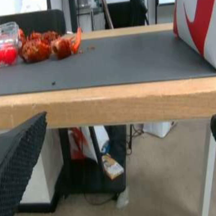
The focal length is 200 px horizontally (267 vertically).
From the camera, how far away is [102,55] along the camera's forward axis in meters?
0.36

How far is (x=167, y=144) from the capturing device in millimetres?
1562

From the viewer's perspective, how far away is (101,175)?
49.08 inches

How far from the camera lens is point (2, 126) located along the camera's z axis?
0.21 metres

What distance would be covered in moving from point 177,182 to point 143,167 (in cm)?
23.8

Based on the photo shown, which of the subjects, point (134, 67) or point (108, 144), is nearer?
point (134, 67)

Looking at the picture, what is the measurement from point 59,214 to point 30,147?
1160 millimetres

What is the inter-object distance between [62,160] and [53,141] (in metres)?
0.16

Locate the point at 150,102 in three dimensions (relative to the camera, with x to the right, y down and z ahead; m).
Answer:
(0.042, -0.004, 0.194)

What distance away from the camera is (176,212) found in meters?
1.07

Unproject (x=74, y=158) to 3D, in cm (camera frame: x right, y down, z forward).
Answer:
(-23.2, 26.8, 139.7)

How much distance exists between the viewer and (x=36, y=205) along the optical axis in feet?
3.84

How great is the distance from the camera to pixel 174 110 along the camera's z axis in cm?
19.2

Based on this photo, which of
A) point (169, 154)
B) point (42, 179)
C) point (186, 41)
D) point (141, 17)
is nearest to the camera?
point (186, 41)

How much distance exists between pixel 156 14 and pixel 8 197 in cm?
262.8

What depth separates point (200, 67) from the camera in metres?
0.24

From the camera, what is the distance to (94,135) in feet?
3.85

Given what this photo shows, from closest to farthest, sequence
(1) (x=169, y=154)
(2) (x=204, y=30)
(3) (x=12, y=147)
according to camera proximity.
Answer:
(3) (x=12, y=147) < (2) (x=204, y=30) < (1) (x=169, y=154)

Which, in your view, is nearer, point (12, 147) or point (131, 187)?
point (12, 147)

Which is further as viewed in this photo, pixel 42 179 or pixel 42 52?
pixel 42 179

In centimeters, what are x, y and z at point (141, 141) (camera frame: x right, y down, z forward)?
(27.5, 20.8, 163.3)

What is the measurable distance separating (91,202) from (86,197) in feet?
0.16

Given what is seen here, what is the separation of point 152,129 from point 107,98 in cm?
154.9
